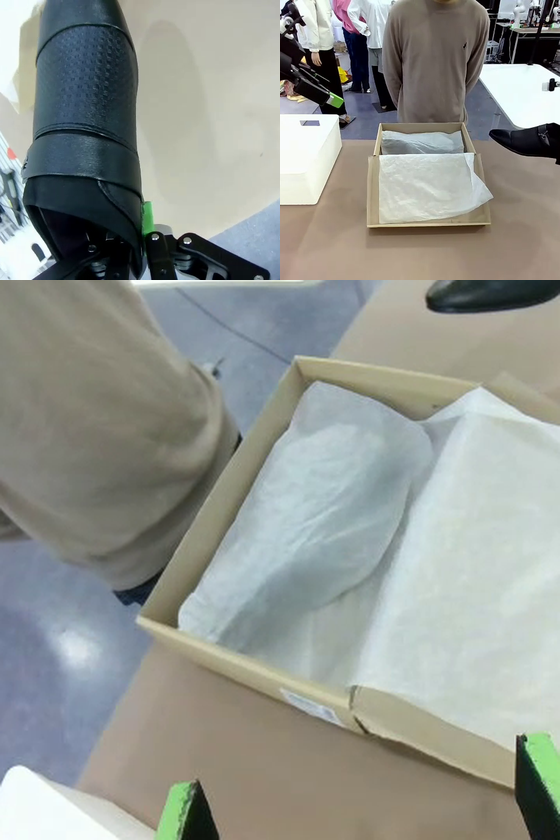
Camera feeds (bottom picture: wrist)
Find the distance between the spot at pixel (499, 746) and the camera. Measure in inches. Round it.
Around 16 inches.
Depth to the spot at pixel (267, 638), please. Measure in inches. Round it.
Around 22 inches.
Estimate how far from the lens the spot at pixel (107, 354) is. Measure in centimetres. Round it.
Around 57 centimetres.
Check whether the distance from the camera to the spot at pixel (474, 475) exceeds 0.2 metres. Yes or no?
Yes.
